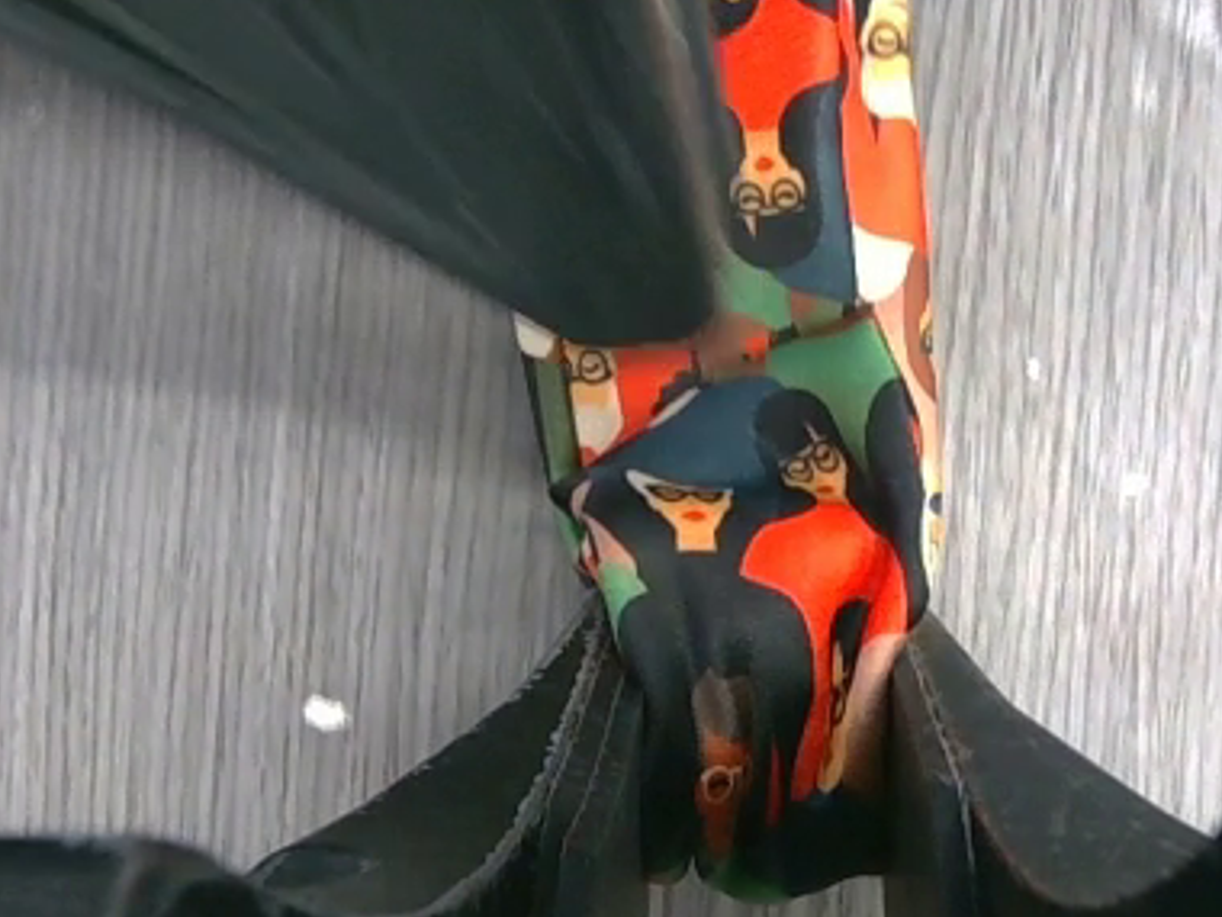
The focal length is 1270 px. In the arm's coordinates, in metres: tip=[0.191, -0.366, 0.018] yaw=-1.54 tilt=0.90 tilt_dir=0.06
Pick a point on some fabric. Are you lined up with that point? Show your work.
Fabric: pixel (744, 474)
Spot straight below the gripper: (765, 628)
Offset right in the picture ≈ -0.001 m
Offset up in the picture ≈ 0.018 m
Picture right, in the arm's axes = (cos(yaw), sin(yaw)) = (cos(-1.54), sin(-1.54)) = (0.031, -1.000)
Picture up, in the arm's axes = (-sin(yaw), cos(yaw)) = (1.000, 0.031)
Move = offset right × picture right + offset up × picture up = -0.001 × (0.031, -1.000) + 0.018 × (1.000, 0.031) = (0.018, 0.002) m
Goal = tip + move = (0.191, -0.366) + (0.018, 0.002) = (0.209, -0.364) m
Length of the move = √(0.018² + 0.002²) = 0.018 m
Lined up (within 0.02 m)? 0.018 < 0.02, so yes
